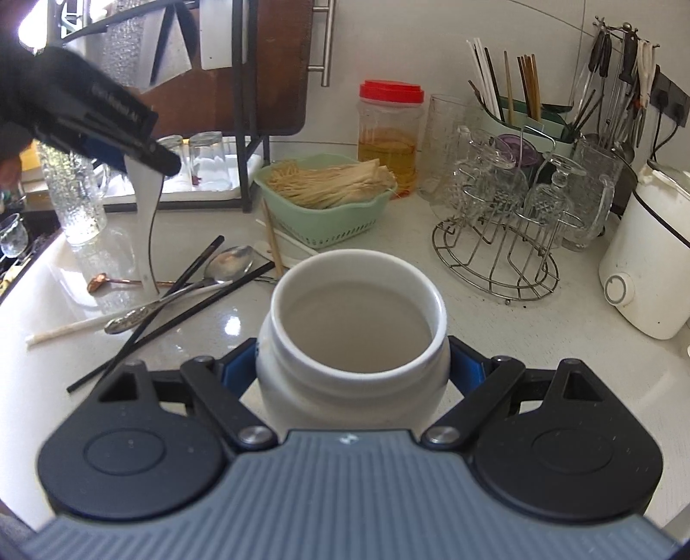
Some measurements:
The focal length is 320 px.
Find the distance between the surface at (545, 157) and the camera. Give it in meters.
0.32 meters
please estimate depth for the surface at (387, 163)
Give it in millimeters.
442 millimeters
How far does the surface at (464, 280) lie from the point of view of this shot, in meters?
0.33 meters
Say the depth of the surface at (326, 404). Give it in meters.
0.09 meters
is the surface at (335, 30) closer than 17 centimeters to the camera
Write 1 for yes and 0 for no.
0
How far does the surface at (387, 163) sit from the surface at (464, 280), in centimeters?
21 centimeters
